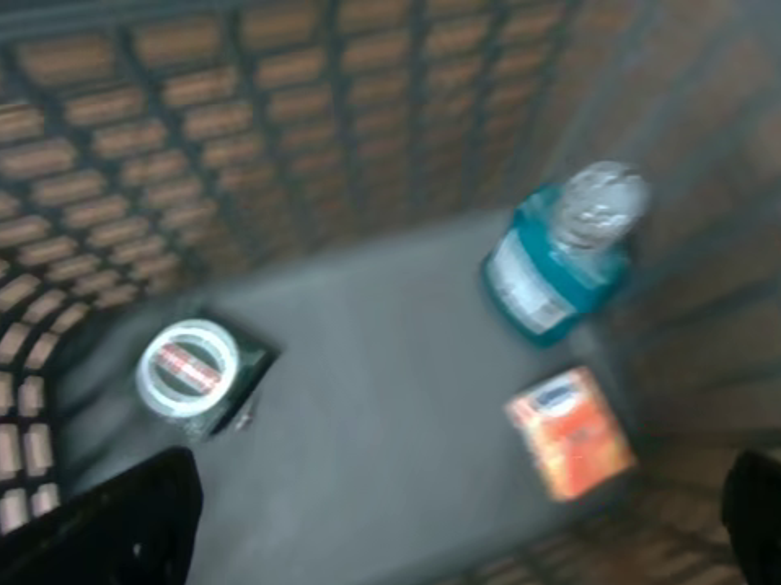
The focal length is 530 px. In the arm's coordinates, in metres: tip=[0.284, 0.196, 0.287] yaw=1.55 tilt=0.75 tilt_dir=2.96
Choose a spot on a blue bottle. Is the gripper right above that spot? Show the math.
Blue bottle: at (556, 263)
Going straight down, the gripper lands at: (400, 457)
Offset right in the picture ≈ 0.070 m
Offset up in the picture ≈ 0.097 m
Picture right, in the arm's axes = (cos(yaw), sin(yaw)) = (cos(1.55), sin(1.55)) = (0.021, 1.000)
Picture up, in the arm's axes = (-sin(yaw), cos(yaw)) = (-1.000, 0.021)
Move = offset right × picture right + offset up × picture up = 0.070 × (0.021, 1.000) + 0.097 × (-1.000, 0.021) = (-0.096, 0.072) m
Goal = tip + move = (0.284, 0.196) + (-0.096, 0.072) = (0.188, 0.268) m
Length of the move = √((-0.096)² + 0.072²) = 0.120 m
Lined up (within 0.02 m)? 0.120 ≥ 0.02, so no
